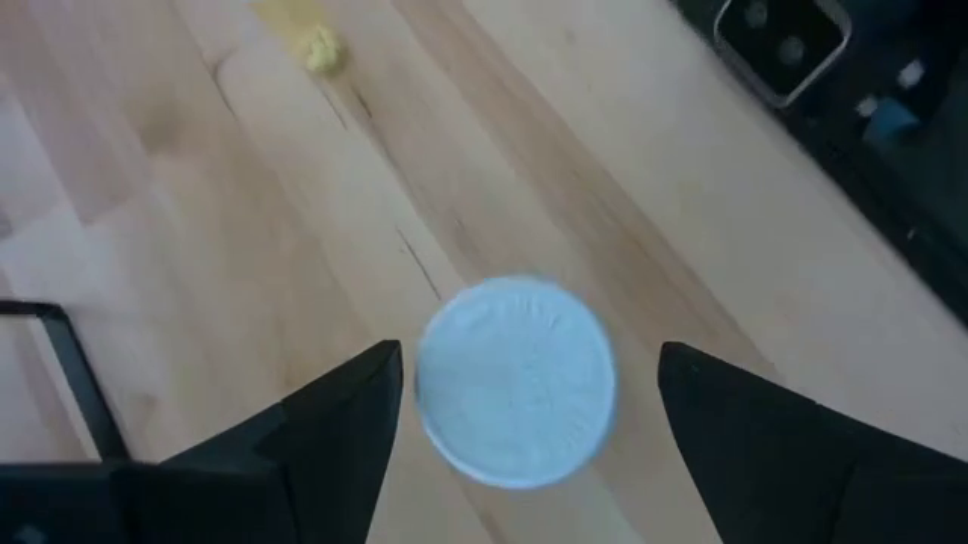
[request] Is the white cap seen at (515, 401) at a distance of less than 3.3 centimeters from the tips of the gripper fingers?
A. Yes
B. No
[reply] A.
